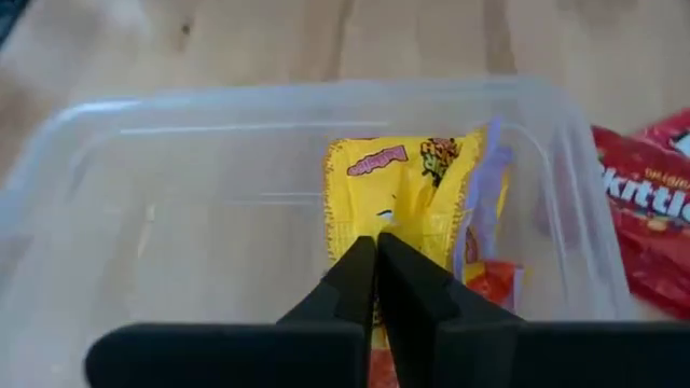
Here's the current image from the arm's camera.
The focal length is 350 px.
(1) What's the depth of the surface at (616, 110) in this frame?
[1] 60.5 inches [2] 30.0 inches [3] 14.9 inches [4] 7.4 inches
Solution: 4
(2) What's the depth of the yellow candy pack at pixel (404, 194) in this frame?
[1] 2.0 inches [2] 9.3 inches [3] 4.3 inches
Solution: 3
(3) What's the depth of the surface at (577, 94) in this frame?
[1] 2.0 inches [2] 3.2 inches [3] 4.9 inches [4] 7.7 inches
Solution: 4
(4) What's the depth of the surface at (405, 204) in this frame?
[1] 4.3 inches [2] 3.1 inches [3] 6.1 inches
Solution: 1
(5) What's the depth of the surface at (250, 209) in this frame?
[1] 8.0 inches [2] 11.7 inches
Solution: 1
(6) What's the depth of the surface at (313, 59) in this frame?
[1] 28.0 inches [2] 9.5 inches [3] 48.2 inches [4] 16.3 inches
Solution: 2
